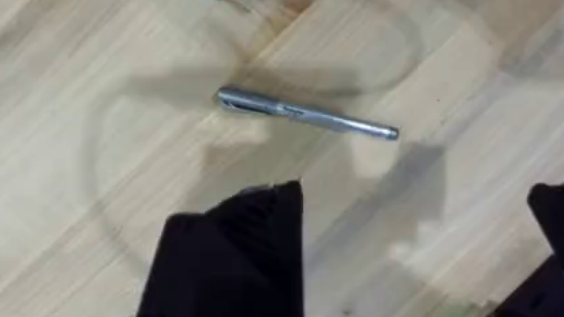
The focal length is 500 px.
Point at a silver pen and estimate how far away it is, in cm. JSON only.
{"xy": [306, 116], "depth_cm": 38.1}
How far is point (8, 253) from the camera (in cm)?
37.0
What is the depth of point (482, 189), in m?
0.407
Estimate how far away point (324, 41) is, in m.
0.383
